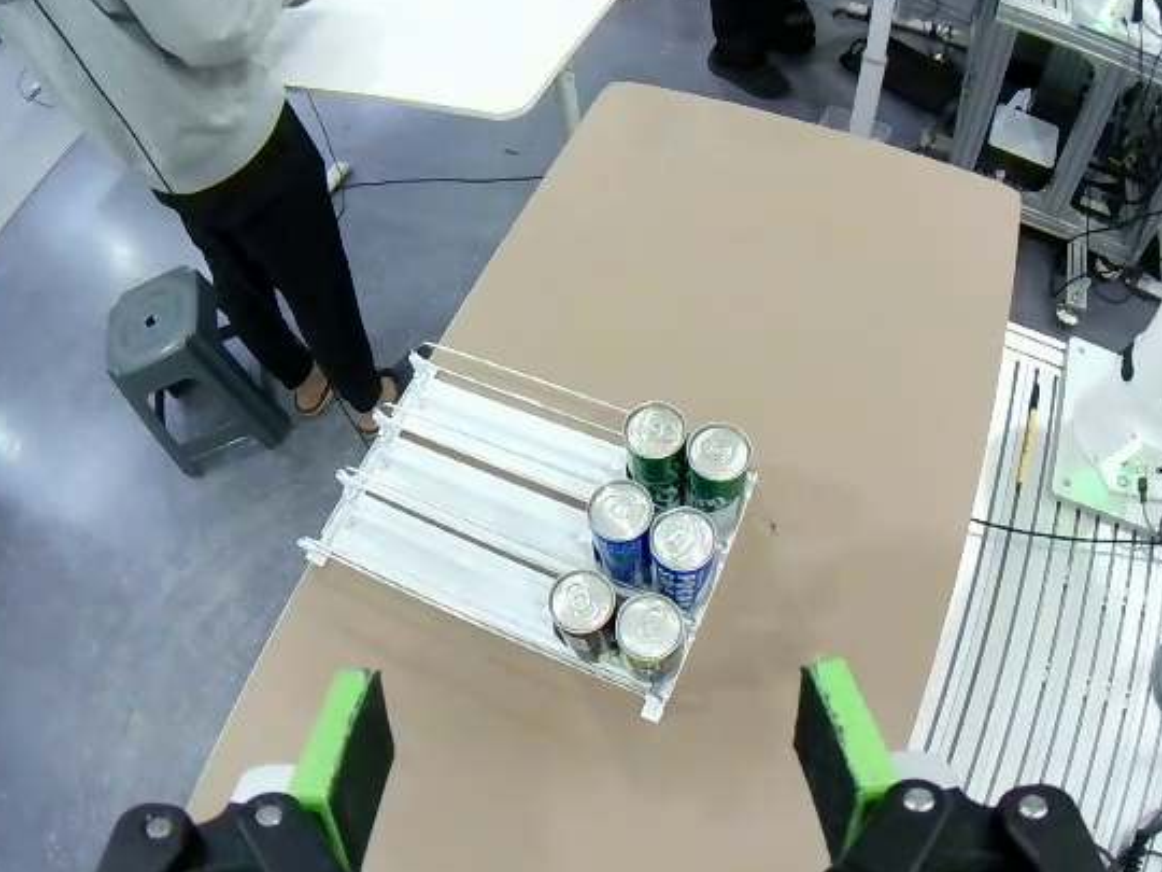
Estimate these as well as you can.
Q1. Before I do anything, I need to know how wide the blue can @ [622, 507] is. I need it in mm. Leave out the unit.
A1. 41

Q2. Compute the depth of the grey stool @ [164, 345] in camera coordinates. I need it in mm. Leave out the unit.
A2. 1513

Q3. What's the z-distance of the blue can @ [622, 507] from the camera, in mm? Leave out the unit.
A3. 590

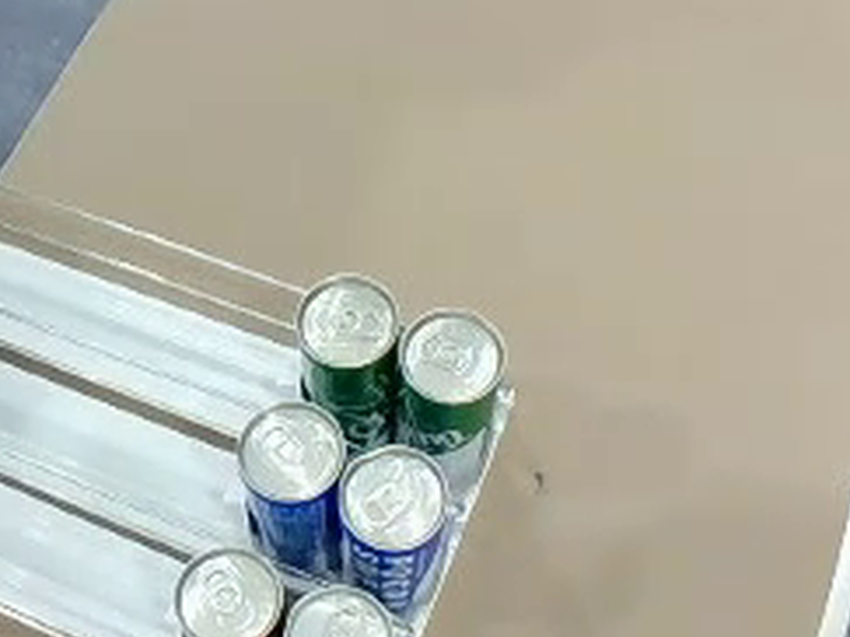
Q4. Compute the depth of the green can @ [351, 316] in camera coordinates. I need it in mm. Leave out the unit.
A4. 620

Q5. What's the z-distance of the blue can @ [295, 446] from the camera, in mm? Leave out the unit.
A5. 590

